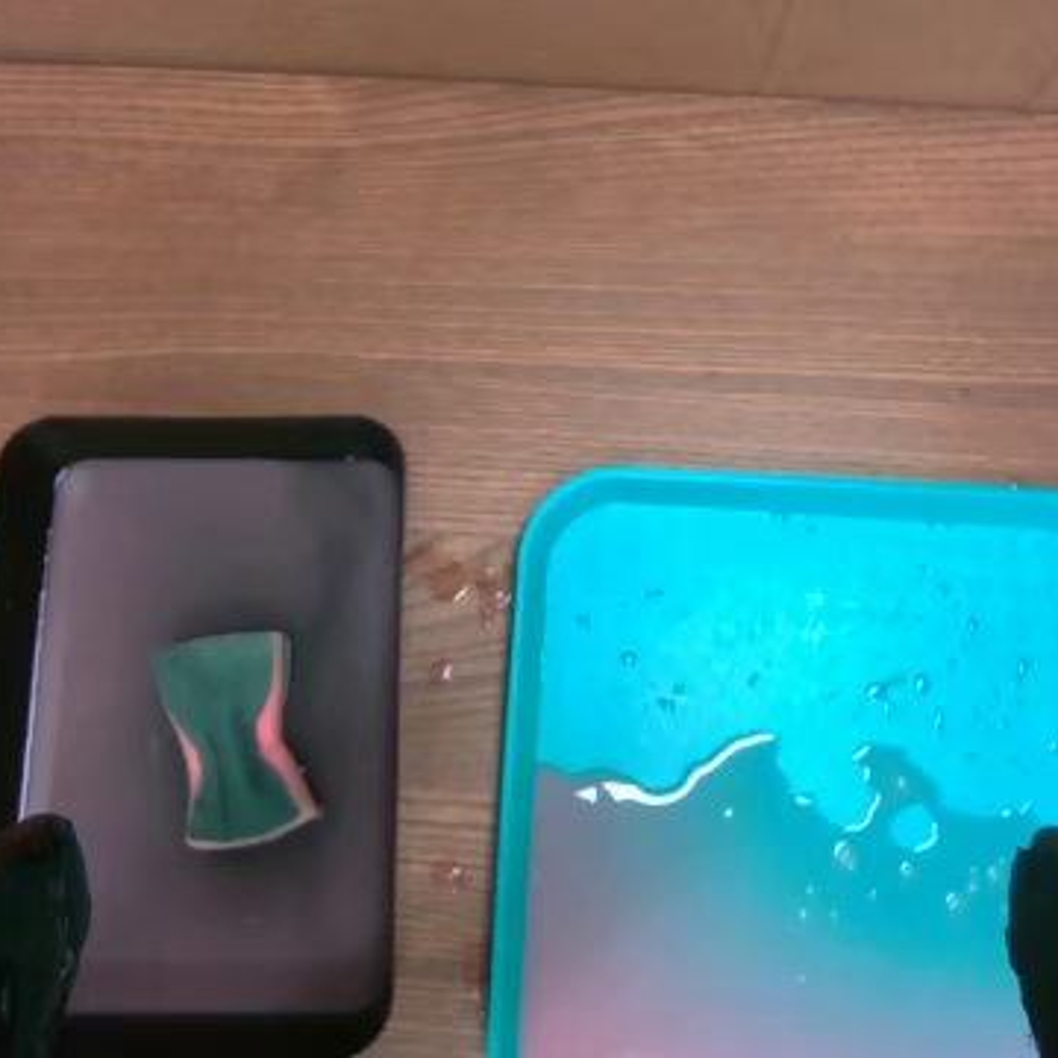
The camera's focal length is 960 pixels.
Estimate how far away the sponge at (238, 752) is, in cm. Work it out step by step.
True size: about 8.9 cm
Edges: (217, 636), (255, 841)
Apparent size = sqrt((255 - 217)^2 + (841 - 636)^2) = 208 px
Depth = focal length * true size / apparent size = 960 * 8.9 / 208 = 41.1 cm
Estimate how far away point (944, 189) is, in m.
0.509
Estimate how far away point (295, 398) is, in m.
0.480
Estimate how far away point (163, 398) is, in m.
0.479
